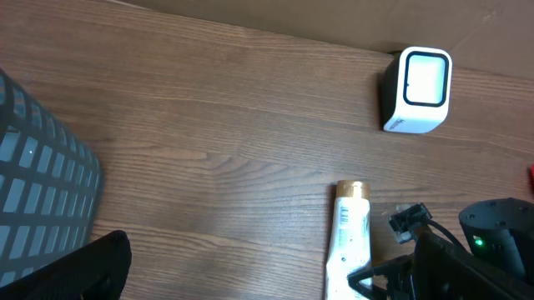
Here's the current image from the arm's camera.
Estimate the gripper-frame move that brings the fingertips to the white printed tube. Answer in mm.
115mm right, 227mm down, 209mm forward
